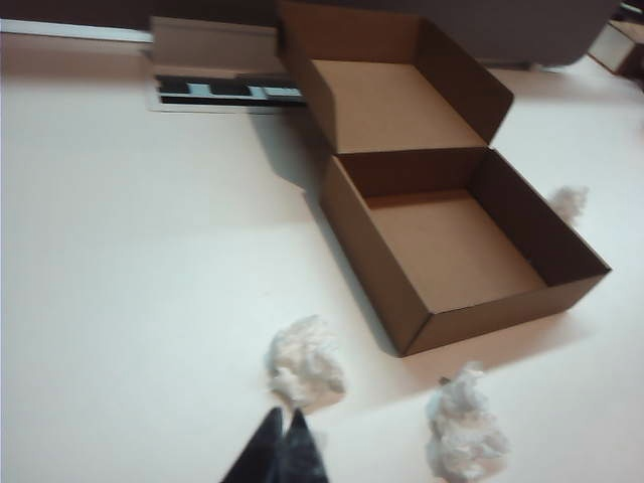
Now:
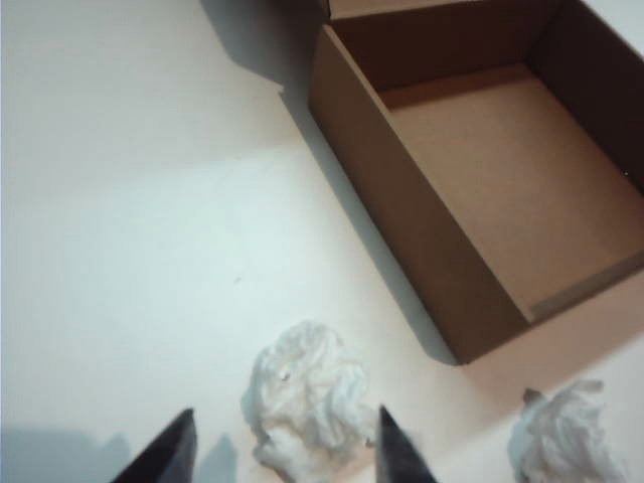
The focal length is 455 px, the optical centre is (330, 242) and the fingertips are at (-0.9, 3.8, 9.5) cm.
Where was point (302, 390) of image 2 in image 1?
[300, 346]
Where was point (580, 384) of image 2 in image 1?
[469, 366]
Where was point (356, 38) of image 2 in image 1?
[352, 165]
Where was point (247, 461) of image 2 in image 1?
[263, 388]
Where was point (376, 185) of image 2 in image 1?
[356, 247]
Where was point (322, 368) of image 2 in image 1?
[313, 336]
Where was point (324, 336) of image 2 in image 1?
[315, 321]
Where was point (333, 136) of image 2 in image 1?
[333, 220]
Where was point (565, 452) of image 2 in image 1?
[454, 398]
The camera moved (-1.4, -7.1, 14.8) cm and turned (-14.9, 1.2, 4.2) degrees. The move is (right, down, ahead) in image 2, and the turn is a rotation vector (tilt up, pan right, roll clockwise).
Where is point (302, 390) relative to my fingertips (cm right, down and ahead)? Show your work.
Same point in image 1: (300, 346)
Lens distortion: small
Corrected for the turn = (300, 346) rotated by (14.9, -1.2, -4.2) degrees = (294, 228)
Disparity in y = 228 - 390 = -162 px
Pixels from centre = 228 - 242 = -14 px
Depth = (focal length * move down - pixels from centre * move ahead) / disparity = (455 * (-7.1) - (-14) * 14.8) / (-162) = (-3230.5 - (-207.2)) / (-162) = -3023.3 / (-162) = 18.7 cm
Right of the camera = (x - centre x) * depth / focal length = (302 - 330) * 18.7 / 455 = -1.2 cm
Down from the camera = (y - centre y) * depth / focal length = (390 - 242) * 18.7 / 455 = 6.1 cm
Offset = (right, down, depth) - fingertips = (-1.2, 6.1, 18.7) - (-0.9, 3.8, 9.5) = (-0.3, 2.3, 9.2) cm
Between the fingers? no
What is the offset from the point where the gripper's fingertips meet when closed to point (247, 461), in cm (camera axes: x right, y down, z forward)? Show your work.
Same point in image 1: (263, 388)
Lens distortion: small
Corrected for the turn = (263, 388) rotated by (14.9, -1.2, -4.2) degrees = (263, 270)
Disparity in y = 270 - 461 = -191 px
Pixels from centre = 270 - 242 = 28 px
Depth = (focal length * move down - pixels from centre * move ahead) / disparity = (455 * (-7.1) - 28 * 14.8) / (-191) = (-3230.5 - 414.4) / (-191) = -3644.9 / (-191) = 19.1 cm
Right of the camera = (x - centre x) * depth / focal length = (247 - 330) * 19.1 / 455 = -3.5 cm
Down from the camera = (y - centre y) * depth / focal length = (461 - 242) * 19.1 / 455 = 9.2 cm
Offset = (right, down, depth) - fingertips = (-3.5, 9.2, 19.1) - (-0.9, 3.8, 9.5) = (-2.6, 5.4, 9.6) cm
Between the fingers? no
